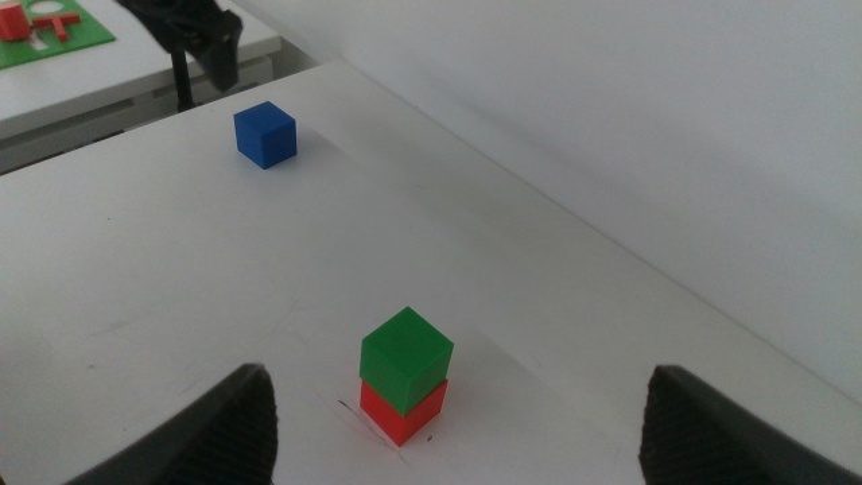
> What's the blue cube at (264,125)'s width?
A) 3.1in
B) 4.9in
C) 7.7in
A)
